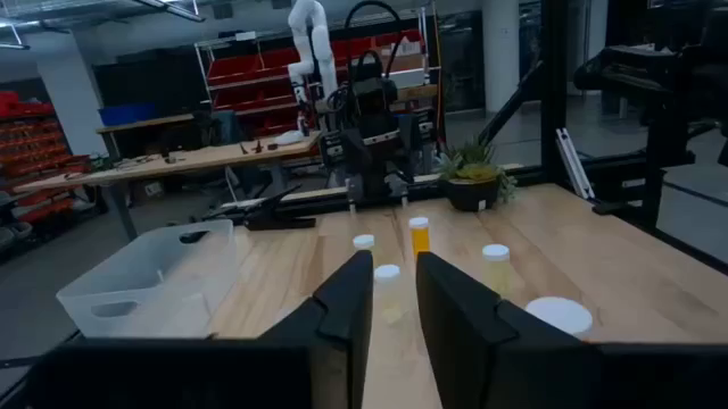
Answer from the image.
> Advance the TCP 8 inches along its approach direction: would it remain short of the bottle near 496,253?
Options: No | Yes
Yes
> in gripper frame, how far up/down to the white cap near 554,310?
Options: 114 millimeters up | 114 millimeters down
114 millimeters down
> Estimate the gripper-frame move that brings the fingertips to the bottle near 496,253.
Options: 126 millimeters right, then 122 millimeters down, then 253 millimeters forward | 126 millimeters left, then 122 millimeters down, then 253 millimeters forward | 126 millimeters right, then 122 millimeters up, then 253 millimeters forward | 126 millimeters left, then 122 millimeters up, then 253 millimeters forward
126 millimeters right, then 122 millimeters down, then 253 millimeters forward
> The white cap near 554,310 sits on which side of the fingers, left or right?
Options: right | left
right
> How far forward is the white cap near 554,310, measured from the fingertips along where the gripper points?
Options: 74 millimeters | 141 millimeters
141 millimeters
